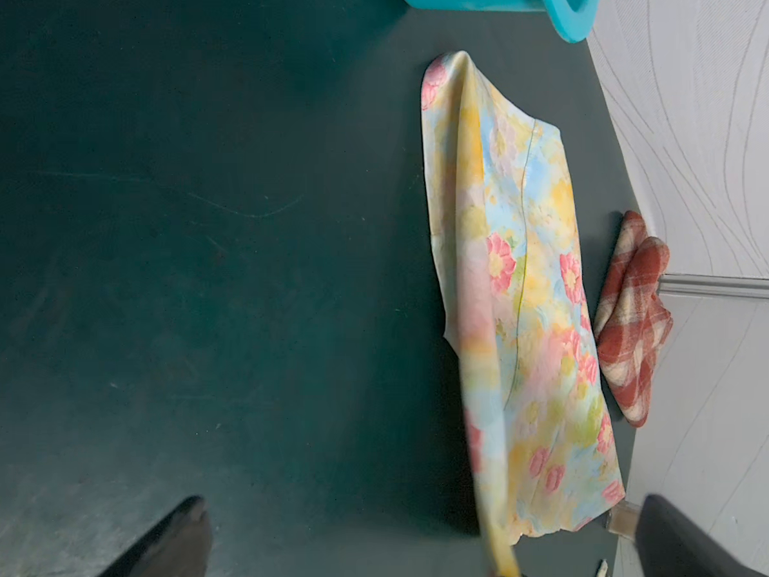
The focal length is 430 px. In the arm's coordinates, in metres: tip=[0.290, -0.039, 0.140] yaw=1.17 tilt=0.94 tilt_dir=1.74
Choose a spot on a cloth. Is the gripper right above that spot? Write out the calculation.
Cloth: pixel (546, 476)
Where the gripper would land: (177, 408)
Gap right in the image ≈ 0.288 m
Gap up in the image ≈ -0.116 m
Image right, in the arm's axes = (cos(yaw), sin(yaw)) = (cos(1.17), sin(1.17)) = (0.390, 0.921)
Image up, in the arm's axes = (-sin(yaw), cos(yaw)) = (-0.921, 0.390)
Move = gap right * image right + gap up * image up = 0.288 * (0.390, 0.921) + (-0.116) * (-0.921, 0.390) = (0.219, 0.220) m
New position = tip + move = (0.290, -0.039) + (0.219, 0.220) = (0.509, 0.181) m
Distance to move = sqrt(0.219^2 + 0.220^2) = 0.310 m
Lined up (within 0.02 m)? 0.310 >= 0.02, so no
